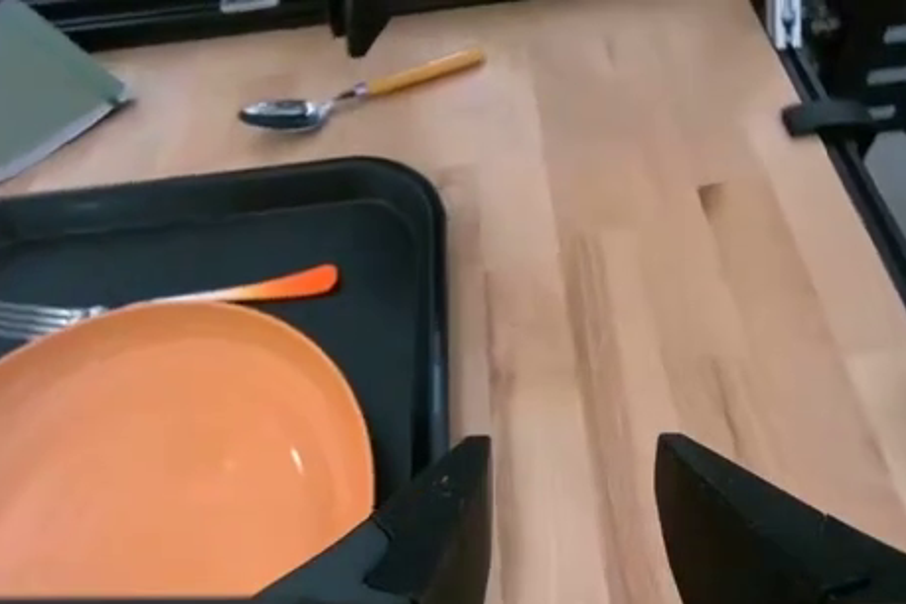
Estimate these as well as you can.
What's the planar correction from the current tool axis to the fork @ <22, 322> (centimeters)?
31.3 centimeters left / 5.5 centimeters down
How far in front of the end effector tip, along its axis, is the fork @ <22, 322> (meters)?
0.274 meters
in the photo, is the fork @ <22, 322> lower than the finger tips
no
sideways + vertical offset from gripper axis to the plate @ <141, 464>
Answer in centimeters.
20.2 centimeters left / 10.5 centimeters down
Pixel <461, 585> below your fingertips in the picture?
yes
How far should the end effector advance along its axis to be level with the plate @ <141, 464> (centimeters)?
18.8 centimeters
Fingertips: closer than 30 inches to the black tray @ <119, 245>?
yes
